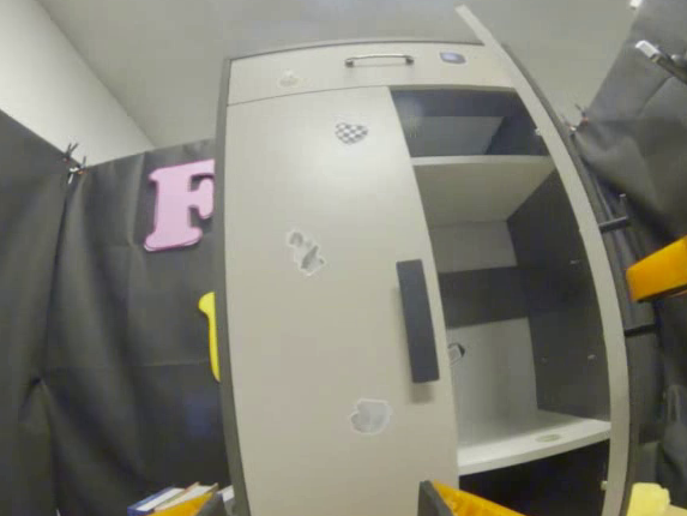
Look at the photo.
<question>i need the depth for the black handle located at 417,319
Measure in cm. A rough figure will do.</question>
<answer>about 42 cm</answer>
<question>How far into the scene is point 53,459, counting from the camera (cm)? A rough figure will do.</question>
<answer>about 76 cm</answer>
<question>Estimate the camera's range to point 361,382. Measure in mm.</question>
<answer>about 431 mm</answer>
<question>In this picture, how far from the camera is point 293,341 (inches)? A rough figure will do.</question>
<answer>about 18 in</answer>
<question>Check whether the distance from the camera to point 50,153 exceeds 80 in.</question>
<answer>no</answer>
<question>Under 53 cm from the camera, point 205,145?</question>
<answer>no</answer>
